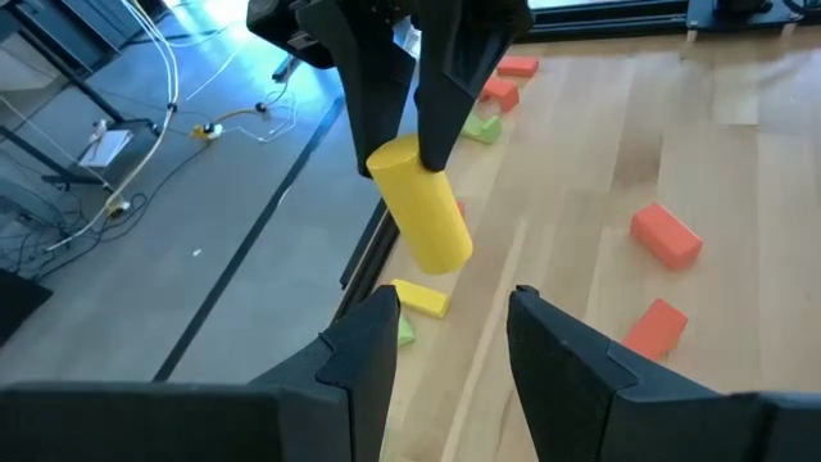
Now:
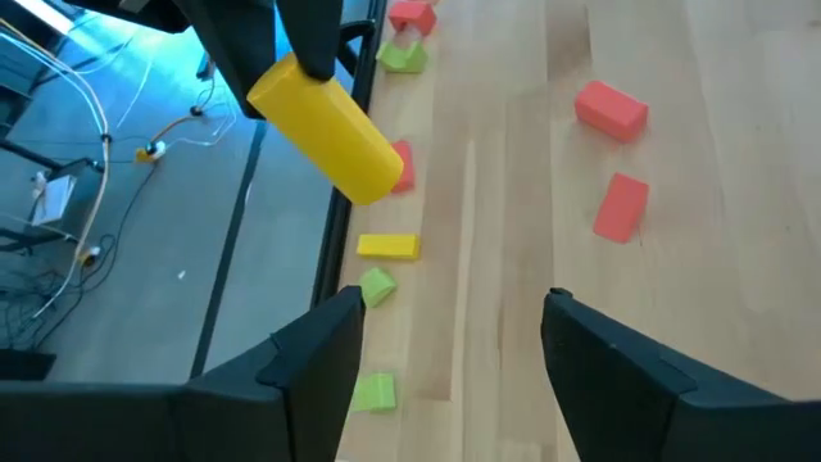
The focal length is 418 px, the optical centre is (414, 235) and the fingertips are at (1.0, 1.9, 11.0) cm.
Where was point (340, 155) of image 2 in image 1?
[429, 235]
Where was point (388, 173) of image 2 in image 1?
[459, 256]
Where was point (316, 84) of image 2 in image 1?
[428, 173]
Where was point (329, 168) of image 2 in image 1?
[414, 242]
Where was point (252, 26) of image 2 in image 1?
[388, 103]
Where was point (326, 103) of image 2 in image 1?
[432, 192]
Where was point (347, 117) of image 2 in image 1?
[445, 207]
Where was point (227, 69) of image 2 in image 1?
[358, 135]
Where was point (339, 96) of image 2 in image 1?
[443, 188]
